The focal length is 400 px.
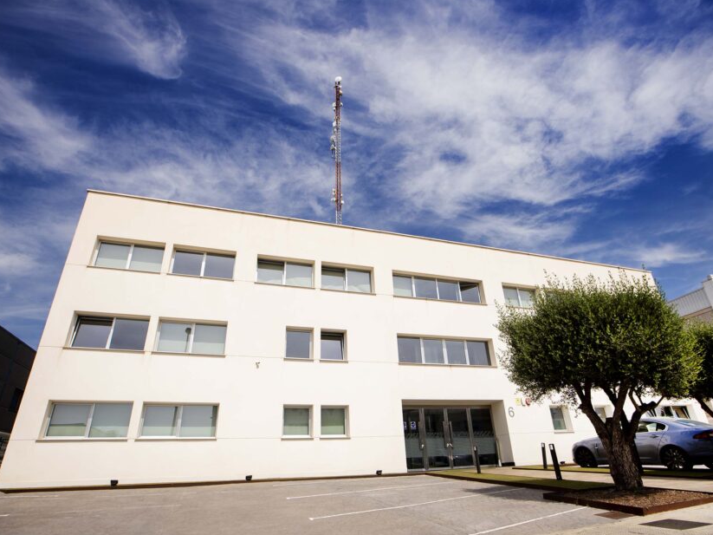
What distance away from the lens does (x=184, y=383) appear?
15.3 meters

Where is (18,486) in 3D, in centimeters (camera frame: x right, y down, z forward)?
(-1052, 681, 1297)

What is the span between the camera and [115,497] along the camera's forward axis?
11622mm

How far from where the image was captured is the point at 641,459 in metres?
13.6

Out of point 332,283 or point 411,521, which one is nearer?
point 411,521

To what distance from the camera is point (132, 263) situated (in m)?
17.0

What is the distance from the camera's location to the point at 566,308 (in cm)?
1054

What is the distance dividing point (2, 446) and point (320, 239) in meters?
16.5

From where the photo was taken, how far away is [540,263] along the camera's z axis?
2319 cm

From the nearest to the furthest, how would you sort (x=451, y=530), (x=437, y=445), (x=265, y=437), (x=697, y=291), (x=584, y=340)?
(x=451, y=530), (x=584, y=340), (x=265, y=437), (x=437, y=445), (x=697, y=291)

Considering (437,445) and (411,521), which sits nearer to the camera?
(411,521)

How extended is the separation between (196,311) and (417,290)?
33.9 ft

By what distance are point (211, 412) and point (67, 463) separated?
454 centimetres

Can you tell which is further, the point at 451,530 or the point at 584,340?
the point at 584,340

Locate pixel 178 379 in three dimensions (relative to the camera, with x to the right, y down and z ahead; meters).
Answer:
(-6.65, 4.18, 15.34)

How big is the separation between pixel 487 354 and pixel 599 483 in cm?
943

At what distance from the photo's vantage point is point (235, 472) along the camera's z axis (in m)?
14.8

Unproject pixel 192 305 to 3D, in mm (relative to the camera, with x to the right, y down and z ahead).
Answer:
(-6628, 1549, 16622)

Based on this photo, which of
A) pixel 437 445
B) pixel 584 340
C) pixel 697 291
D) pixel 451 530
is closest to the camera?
pixel 451 530

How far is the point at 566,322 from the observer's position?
1025 centimetres

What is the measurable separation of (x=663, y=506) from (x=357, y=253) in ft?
48.2

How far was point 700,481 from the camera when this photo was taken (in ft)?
34.3

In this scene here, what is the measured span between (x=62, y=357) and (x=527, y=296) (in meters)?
21.3
